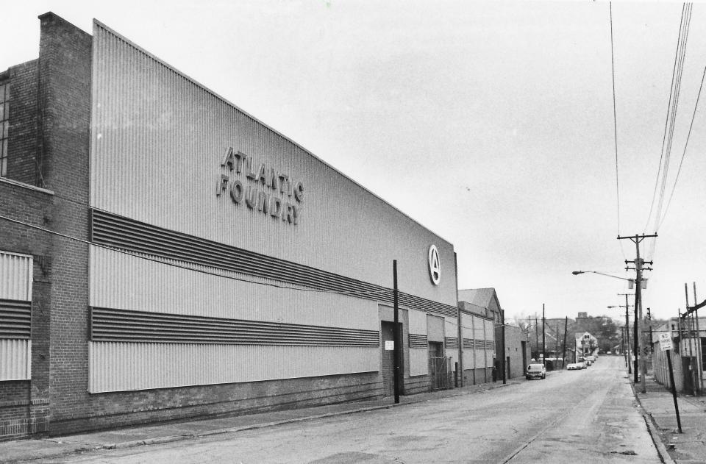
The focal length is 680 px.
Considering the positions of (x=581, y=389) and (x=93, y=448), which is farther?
(x=581, y=389)

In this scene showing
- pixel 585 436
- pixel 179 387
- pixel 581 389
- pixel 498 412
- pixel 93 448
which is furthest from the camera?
pixel 581 389

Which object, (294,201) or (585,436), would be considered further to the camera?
(294,201)

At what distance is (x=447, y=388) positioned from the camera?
2000 inches

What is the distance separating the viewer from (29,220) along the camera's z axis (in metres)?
16.5

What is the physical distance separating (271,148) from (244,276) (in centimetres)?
566

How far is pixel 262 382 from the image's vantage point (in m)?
25.8

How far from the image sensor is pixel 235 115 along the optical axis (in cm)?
2547

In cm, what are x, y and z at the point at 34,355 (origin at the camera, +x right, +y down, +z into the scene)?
(-757, 293, 1622)

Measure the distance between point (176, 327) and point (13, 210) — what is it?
22.0 feet

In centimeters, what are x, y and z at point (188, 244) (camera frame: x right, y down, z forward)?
(-534, 41, 2220)

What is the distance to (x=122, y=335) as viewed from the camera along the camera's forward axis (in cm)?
1898

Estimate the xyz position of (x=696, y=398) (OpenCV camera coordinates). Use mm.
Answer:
(16165, 7849, 32125)

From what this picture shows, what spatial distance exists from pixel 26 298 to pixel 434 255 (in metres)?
38.8

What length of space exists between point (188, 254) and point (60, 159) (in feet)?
18.7

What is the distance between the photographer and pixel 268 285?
26.8 metres

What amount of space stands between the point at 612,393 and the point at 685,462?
3238cm

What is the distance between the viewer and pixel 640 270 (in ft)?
146

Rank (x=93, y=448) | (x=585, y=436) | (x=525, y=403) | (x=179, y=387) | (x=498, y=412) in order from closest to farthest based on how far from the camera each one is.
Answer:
(x=93, y=448) → (x=585, y=436) → (x=179, y=387) → (x=498, y=412) → (x=525, y=403)

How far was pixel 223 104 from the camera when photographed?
24766 mm

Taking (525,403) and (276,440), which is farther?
(525,403)

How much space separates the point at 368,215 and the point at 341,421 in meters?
17.6

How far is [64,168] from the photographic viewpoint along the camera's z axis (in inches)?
694
